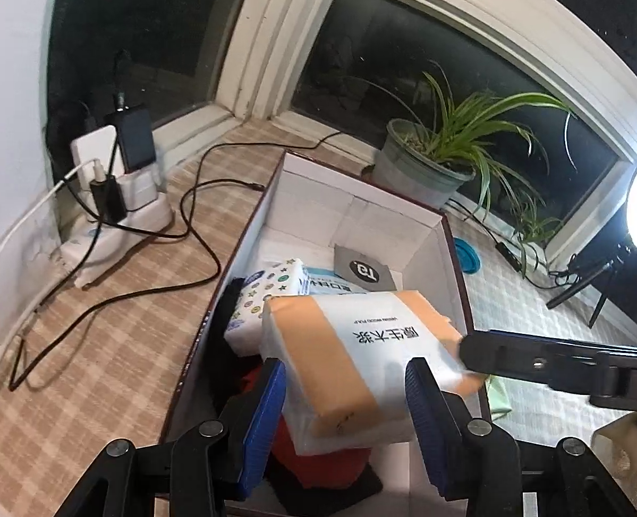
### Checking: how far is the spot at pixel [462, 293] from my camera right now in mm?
251

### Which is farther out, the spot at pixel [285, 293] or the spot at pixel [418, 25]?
spot at pixel [418, 25]

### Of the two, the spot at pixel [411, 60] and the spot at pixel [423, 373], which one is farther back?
spot at pixel [411, 60]

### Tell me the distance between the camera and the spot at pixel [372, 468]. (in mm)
208

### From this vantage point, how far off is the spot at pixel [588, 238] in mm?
503

